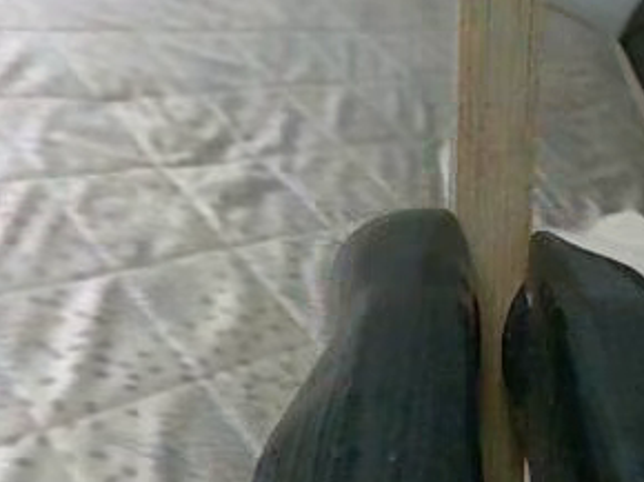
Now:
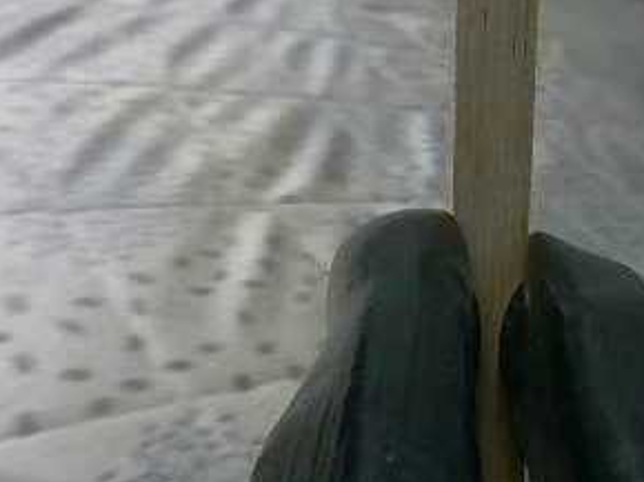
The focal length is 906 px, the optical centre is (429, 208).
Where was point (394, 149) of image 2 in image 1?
[36, 352]
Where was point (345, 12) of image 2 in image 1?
[63, 122]
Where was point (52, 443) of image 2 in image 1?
out of view
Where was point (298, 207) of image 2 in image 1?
out of view
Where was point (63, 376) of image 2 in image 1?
out of view
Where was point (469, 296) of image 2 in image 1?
on the gripper
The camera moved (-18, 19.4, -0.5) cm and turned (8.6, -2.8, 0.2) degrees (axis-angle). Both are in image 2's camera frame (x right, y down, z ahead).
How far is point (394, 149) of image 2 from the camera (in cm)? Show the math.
In image 1: (36, 352)
Lens distortion: small
With the camera's turn undone = (36, 352) rotated by (-8.6, 2.8, -0.2) degrees = (75, 493)
Disparity in y = 493 - 149 = 344 px
Pixels from centre = 493 - 208 = 285 px
Depth = (focal length × move down - pixels from centre × move ahead) / disparity = (906 × 19.4 - 285 × (-0.5)) / 344 = (17576.4 - (-142.5)) / 344 = 17718.9 / 344 = 51.5 cm
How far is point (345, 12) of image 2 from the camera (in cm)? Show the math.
In image 1: (63, 122)
Lens distortion: small
With the camera's turn undone = (63, 122) rotated by (-8.6, 2.8, -0.2) degrees = (114, 260)
Disparity in y = 260 - 12 = 248 px
Pixels from centre = 260 - 208 = 52 px
Depth = (focal length × move down - pixels from centre × move ahead) / disparity = (906 × 19.4 - 52 × (-0.5)) / 248 = (17576.4 - (-26)) / 248 = 17602.4 / 248 = 71.0 cm
